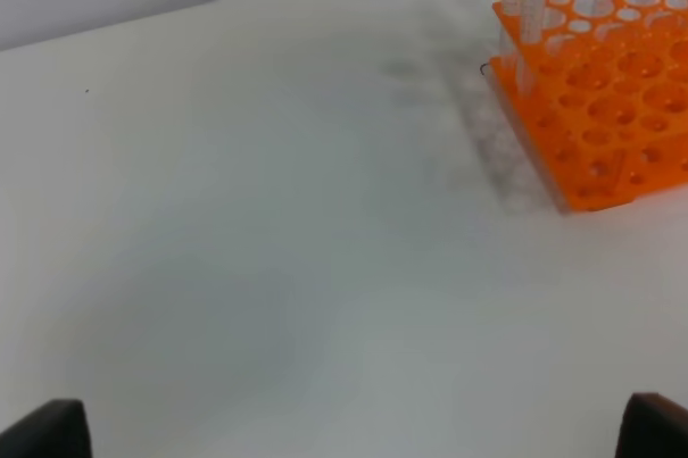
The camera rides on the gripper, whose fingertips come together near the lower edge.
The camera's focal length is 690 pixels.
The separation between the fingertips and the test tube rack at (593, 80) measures 38 cm.
